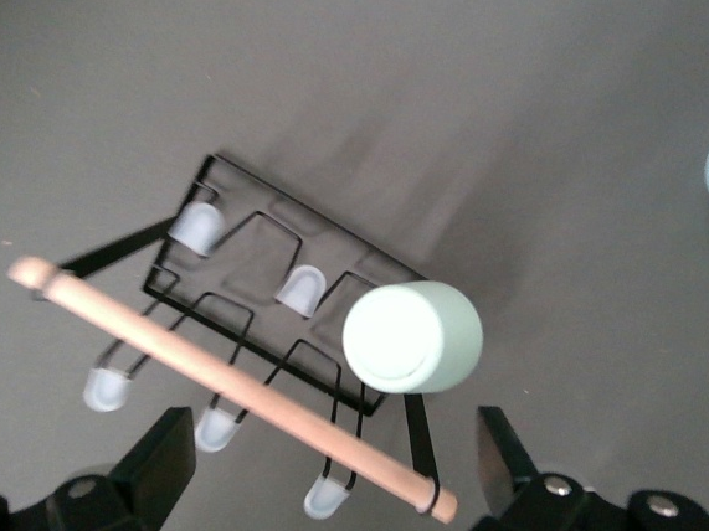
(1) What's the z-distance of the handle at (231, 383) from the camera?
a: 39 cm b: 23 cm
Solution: b
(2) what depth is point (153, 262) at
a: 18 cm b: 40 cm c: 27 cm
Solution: b
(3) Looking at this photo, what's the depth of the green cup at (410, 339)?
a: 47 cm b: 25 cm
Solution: b
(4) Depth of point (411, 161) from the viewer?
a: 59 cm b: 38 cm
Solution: b
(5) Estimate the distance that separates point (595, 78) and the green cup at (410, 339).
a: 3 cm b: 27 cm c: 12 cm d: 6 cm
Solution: b
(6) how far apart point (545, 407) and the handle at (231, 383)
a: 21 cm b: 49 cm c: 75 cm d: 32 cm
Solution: d
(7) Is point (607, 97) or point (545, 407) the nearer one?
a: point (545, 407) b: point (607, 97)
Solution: b
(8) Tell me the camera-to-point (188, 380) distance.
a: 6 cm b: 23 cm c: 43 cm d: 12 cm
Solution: c
